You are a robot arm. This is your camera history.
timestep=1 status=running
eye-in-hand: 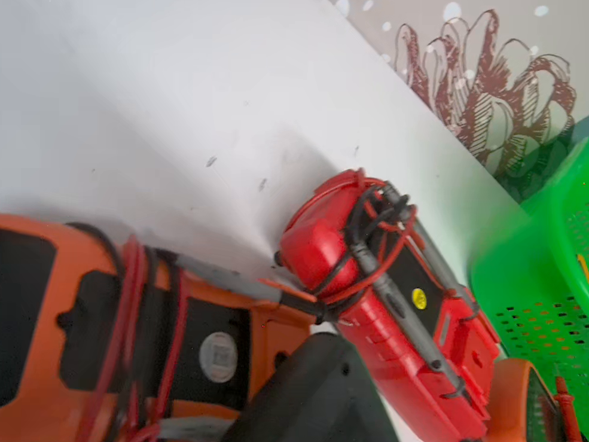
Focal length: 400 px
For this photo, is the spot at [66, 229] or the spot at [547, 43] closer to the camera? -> The spot at [66, 229]
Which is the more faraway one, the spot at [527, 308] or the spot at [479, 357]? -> The spot at [527, 308]
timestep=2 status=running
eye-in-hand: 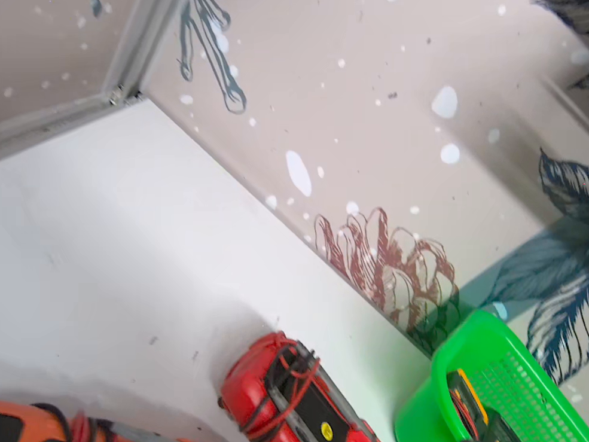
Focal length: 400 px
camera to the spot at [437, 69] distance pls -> 49.6 cm
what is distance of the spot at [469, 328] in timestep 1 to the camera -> 27.0 cm
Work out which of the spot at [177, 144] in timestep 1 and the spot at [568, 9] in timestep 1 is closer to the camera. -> The spot at [177, 144] in timestep 1
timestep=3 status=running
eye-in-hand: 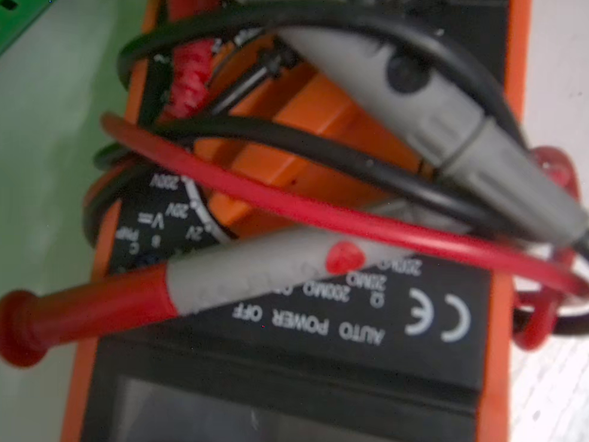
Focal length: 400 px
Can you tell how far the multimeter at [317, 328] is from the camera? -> 6.8 cm
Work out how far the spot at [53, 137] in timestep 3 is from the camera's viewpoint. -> 11.5 cm
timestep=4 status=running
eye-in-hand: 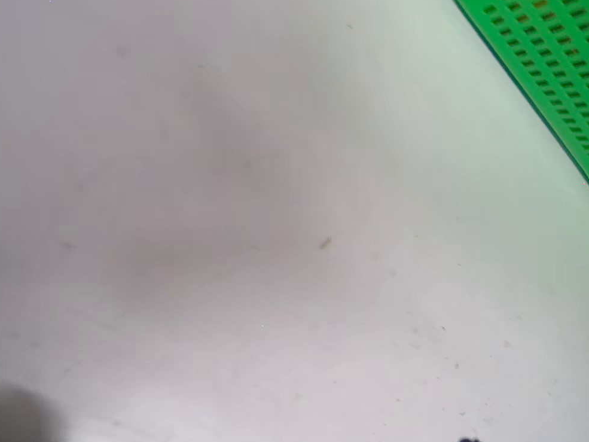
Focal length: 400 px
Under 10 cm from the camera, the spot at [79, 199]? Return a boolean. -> False
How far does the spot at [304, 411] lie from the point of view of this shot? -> 18.6 cm
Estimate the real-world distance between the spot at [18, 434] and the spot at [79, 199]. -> 8.1 cm
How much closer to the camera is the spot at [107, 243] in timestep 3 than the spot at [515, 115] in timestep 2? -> 42.3 cm
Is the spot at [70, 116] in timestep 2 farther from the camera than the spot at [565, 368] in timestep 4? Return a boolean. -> True
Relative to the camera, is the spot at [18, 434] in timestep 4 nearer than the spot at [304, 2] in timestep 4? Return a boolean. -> True
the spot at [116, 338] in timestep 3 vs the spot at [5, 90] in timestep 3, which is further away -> The spot at [5, 90] in timestep 3
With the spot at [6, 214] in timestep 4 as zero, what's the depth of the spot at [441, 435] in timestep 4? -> 8.9 cm
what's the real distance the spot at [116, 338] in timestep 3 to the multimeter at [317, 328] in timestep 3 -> 3.6 cm
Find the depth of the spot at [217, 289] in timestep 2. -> 41.4 cm
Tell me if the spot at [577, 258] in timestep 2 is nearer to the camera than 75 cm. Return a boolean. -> True
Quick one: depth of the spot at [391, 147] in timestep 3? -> 7.0 cm
